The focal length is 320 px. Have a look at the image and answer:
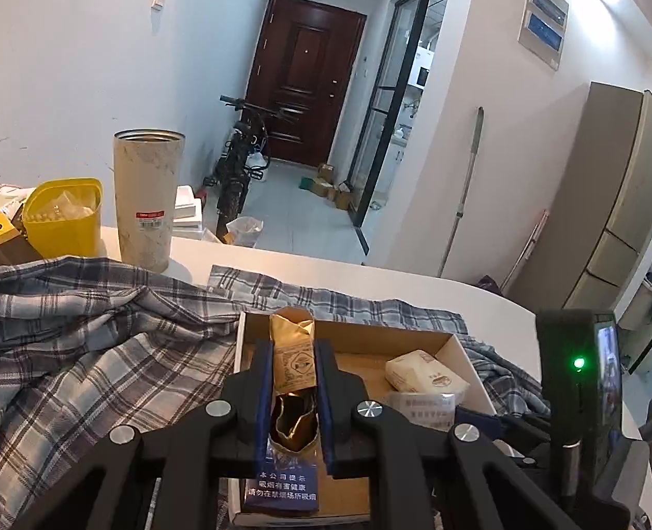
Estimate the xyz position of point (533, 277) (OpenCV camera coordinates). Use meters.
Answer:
(1.288, 0.075, 1.668)

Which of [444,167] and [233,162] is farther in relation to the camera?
[233,162]

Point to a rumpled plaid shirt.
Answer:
(24, 360)

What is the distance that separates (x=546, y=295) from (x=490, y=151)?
2.906 feet

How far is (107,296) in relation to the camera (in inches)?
9.04

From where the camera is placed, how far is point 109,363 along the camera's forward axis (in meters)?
0.207

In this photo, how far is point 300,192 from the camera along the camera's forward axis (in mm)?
3109

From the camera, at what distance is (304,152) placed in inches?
154.55

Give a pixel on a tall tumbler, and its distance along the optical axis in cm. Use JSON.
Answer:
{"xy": [148, 201], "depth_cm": 29.5}

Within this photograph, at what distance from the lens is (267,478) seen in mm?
172

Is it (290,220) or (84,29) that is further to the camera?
(290,220)

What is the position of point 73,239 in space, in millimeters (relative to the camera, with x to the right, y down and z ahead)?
(-264, -27, 258)

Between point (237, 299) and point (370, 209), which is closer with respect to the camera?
point (237, 299)

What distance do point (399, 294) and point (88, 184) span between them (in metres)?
0.481

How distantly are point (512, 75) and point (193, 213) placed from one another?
167.8cm

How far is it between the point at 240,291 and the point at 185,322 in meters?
0.103

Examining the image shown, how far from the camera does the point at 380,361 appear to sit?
0.328m

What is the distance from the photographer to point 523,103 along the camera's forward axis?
126.7 centimetres

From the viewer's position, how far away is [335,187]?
3129mm
